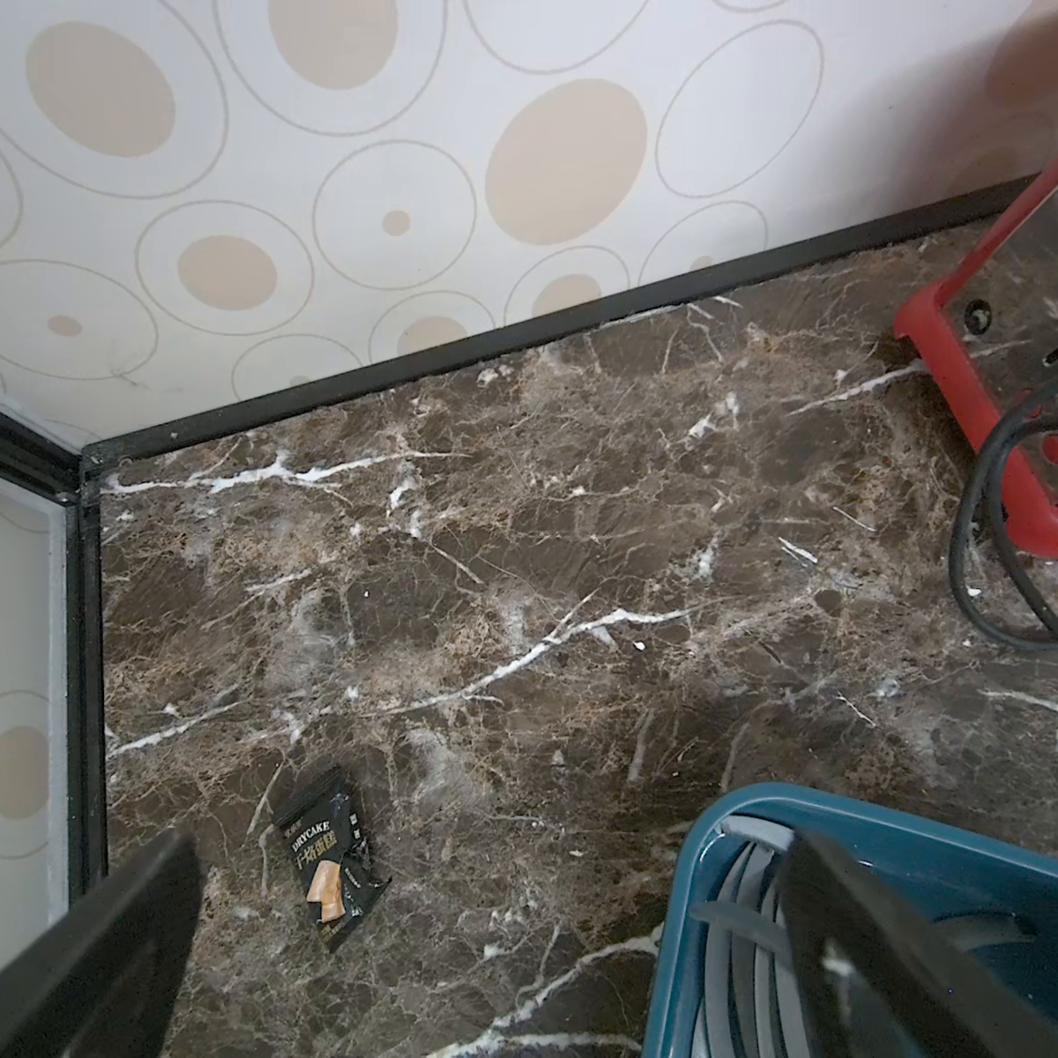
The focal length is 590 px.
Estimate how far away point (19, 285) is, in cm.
34.8
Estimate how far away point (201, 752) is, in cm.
38.5
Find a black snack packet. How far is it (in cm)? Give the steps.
Location: (319, 821)
Endpoints: (299, 873), (368, 845)
Size in pixels = √((368 - 299)² + (873 - 845)²) = 74 px
True size ≈ 4.1 cm
Distance = focal length × true size / size in pixels = 590 × 4.1 / 74 = 32.7 cm
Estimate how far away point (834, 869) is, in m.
0.083
